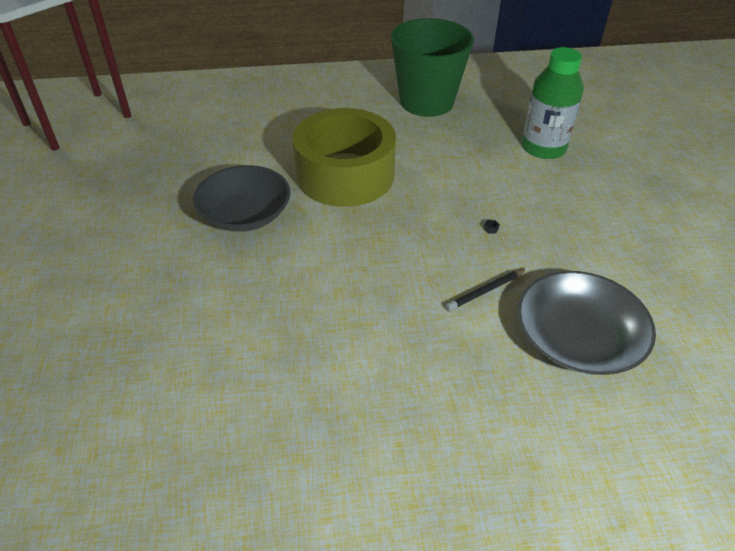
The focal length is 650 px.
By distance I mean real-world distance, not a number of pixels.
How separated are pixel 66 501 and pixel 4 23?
1.447 feet

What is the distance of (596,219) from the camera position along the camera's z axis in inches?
24.89

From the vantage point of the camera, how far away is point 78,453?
45.5 cm

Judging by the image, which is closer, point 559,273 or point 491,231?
point 559,273

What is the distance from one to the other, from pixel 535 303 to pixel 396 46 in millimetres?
334

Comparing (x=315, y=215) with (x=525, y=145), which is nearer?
(x=315, y=215)

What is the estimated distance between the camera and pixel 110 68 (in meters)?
0.702

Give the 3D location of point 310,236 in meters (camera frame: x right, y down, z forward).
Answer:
(-0.054, -0.037, 0.611)

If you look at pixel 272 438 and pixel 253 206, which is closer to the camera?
pixel 272 438

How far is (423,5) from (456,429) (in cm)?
200.1

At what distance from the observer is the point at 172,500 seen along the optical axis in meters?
0.432

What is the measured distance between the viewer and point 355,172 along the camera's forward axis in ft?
2.009

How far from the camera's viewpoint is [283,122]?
743 millimetres

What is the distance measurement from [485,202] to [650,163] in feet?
0.647

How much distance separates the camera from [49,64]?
256.5cm

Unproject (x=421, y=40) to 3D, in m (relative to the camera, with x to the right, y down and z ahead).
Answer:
(0.063, -0.275, 0.760)

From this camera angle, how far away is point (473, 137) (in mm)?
726
